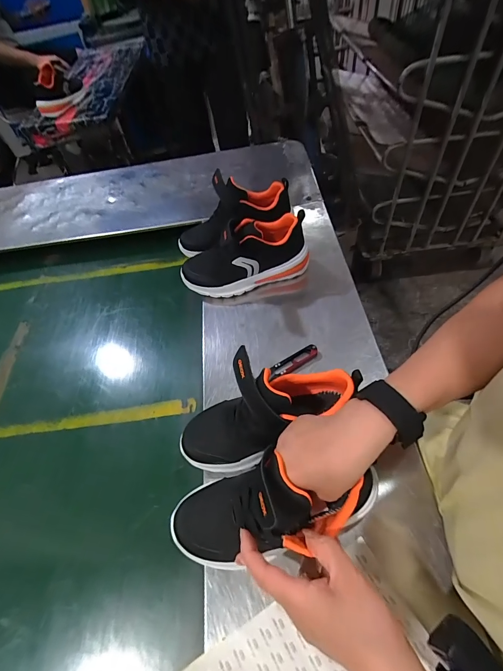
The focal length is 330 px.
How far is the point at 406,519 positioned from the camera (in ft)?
1.34

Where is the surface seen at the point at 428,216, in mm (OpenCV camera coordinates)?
(626, -420, 1166)

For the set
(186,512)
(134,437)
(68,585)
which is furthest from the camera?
(134,437)

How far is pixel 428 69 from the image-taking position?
2.541ft

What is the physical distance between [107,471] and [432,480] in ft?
1.40

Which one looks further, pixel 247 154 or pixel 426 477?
pixel 247 154

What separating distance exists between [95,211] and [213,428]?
0.65m

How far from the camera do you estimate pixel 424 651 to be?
0.991ft

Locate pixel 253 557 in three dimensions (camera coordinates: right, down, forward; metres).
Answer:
(0.001, 0.186, 0.278)

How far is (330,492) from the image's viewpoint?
0.959 feet

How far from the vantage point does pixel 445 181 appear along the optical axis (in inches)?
40.97

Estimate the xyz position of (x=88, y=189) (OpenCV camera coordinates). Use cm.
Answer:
(-41.4, -37.1, 83.7)

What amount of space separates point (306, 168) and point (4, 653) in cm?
93.7

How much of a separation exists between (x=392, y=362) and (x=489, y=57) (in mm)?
859

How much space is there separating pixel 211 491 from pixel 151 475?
0.14 metres

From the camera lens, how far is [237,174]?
2.543ft

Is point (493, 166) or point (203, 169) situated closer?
point (203, 169)

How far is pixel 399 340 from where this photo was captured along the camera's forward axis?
1.24m

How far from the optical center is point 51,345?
0.61 metres

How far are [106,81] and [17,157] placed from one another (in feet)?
4.57

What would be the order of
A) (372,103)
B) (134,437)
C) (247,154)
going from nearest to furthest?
(134,437) → (247,154) → (372,103)

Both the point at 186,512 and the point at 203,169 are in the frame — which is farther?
the point at 203,169

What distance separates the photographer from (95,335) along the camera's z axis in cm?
61.8
